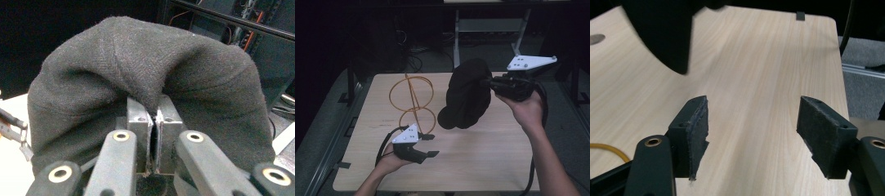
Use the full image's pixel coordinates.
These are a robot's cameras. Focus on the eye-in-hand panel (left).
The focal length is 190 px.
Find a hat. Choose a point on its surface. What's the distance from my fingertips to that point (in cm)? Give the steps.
Where the fingertips would meet: pixel (142, 102), depth ≈ 11.2 cm
Hat: pixel (138, 61), depth ≈ 8.6 cm
Ahead = object depth - fingertip depth = 8.6 - 11.2 = -2.6 cm
Right of the fingertips ≈ -0.4 cm
Down from the fingertips ≈ -2.1 cm
Distance = sqrt(ahead^2 + right^2 + down^2) = sqrt((-2.6)^2 + (-0.4)^2 + (-2.1)^2) = 3.4 cm
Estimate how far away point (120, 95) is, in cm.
9.9
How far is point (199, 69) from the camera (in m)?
0.094
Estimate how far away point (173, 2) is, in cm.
137.9
